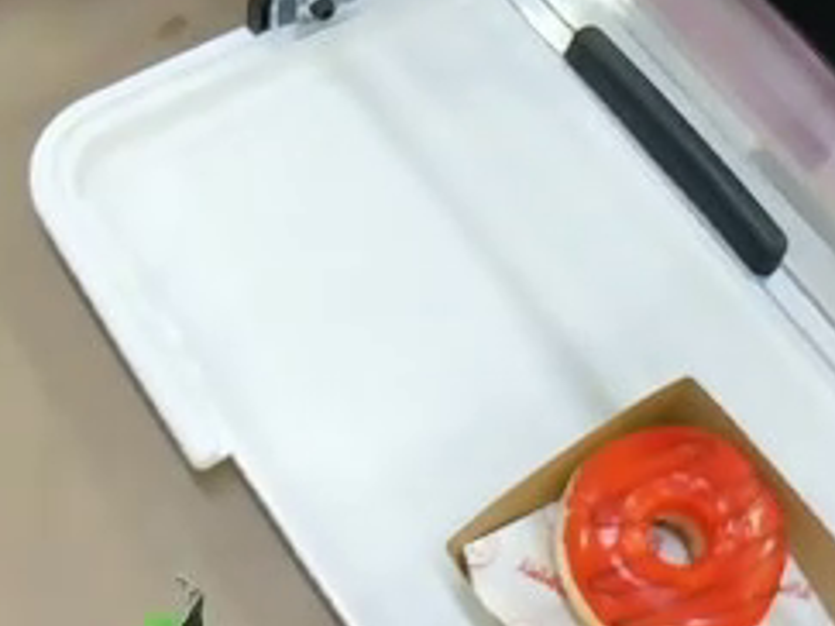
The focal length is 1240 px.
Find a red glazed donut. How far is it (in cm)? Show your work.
Location: (647, 603)
Endpoints: (561, 543), (785, 543)
Apparent size = 785 - 561 = 224 px
Physical size ≈ 8.9 cm
Distance = focal length · physical size / apparent size = 1240 · 8.9 / 224 = 49.3 cm
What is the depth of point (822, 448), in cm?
53.9
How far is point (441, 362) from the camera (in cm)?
52.3
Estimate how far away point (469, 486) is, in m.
0.499
